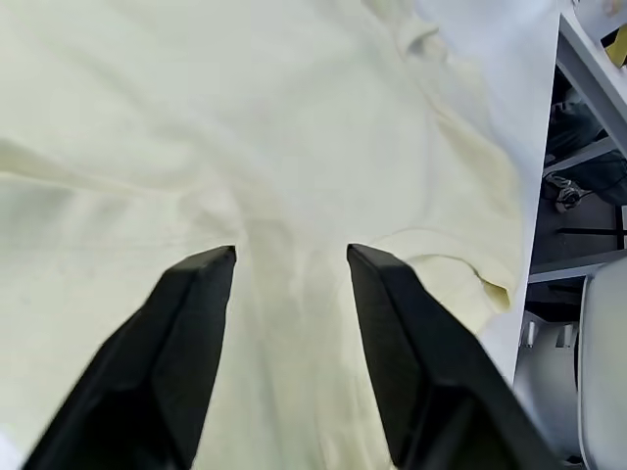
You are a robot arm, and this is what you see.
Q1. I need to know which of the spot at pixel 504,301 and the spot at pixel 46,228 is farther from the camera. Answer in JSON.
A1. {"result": "spot at pixel 504,301"}

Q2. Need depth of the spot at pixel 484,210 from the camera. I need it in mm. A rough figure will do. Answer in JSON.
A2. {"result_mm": 237}

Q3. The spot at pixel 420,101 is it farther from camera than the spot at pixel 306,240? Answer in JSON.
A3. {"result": true}

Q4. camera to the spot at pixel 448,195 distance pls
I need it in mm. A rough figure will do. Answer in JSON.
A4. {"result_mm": 225}

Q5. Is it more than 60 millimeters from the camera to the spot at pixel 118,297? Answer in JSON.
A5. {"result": true}

